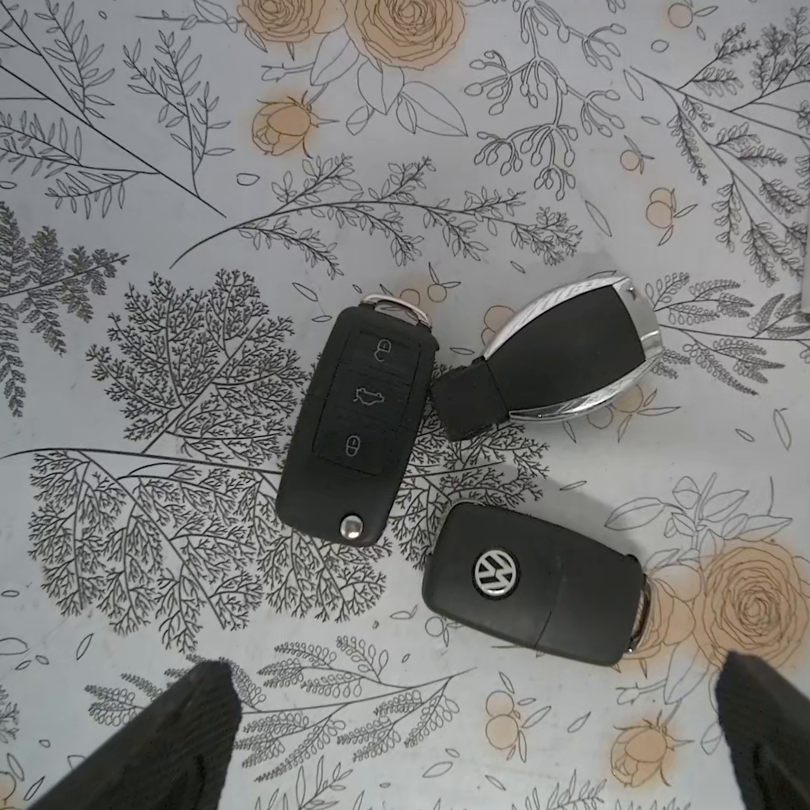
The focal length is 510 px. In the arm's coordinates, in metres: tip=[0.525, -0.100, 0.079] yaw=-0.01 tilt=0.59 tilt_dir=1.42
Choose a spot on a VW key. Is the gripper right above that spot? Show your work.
VW key: pixel (533, 582)
Going straight down, the gripper lands at: (452, 602)
Gap right in the image ≈ 0.023 m
Gap up in the image ≈ 0.004 m
Image right, in the arm's axes = (cos(yaw), sin(yaw)) = (cos(-0.01), sin(-0.01)) = (1.000, -0.010)
Image up, in the arm's axes = (-sin(yaw), cos(yaw)) = (0.010, 1.000)
Move = gap right × image right + gap up × image up = 0.023 × (1.000, -0.010) + 0.004 × (0.010, 1.000) = (0.023, 0.004) m
New position = tip + move = (0.525, -0.100) + (0.023, 0.004) = (0.548, -0.096) m
Length of the move = √(0.023² + 0.004²) = 0.023 m
Lined up (within 0.02 m)? 0.023 ≥ 0.02, so no
